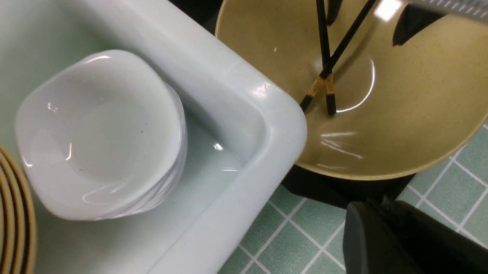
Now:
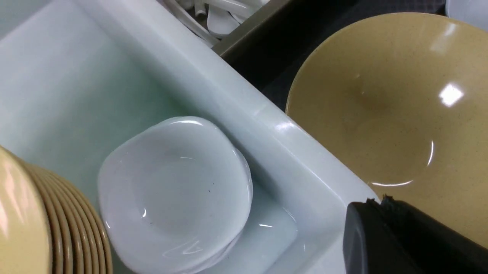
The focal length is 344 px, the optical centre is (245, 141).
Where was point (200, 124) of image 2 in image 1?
[123, 57]
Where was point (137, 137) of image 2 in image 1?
[57, 77]
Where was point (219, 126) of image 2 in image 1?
[147, 62]
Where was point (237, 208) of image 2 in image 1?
[168, 144]
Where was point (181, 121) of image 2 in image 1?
[103, 56]
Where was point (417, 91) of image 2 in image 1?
[358, 16]
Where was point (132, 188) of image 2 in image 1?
[55, 132]
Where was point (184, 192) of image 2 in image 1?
[114, 134]
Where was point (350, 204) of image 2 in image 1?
on the gripper
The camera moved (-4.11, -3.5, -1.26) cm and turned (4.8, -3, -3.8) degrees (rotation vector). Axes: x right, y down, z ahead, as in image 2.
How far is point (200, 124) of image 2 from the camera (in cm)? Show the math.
Match in image 1: (123, 57)
Lens distortion: small
With the camera's turn undone = (123, 57) rotated by (-4.8, 3, 3.8) degrees = (149, 81)
Shift in x = 149 − 200 = -51 px
Pixels from centre = 149 − 245 = -96 px
Depth = (focal length × move right − pixels from centre × move ahead) ÷ shift = (344 × (-4.11) − (-96) × (-1.26)) ÷ (-51) = (-1413.84 − 120.96) ÷ (-51) = -1534.8 ÷ (-51) = 30.1 cm
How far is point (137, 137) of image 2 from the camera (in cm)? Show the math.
Match in image 1: (57, 77)
Lens distortion: small
With the camera's turn undone = (57, 77) rotated by (-4.8, 3, 3.8) degrees = (86, 96)
Shift in x = 86 − 137 = -51 px
Pixels from centre = 86 − 245 = -159 px
Depth = (focal length × move right − pixels from centre × move ahead) ÷ shift = (344 × (-4.11) − (-159) × (-1.26)) ÷ (-51) = (-1413.84 − 200.34) ÷ (-51) = -1614.18 ÷ (-51) = 31.7 cm
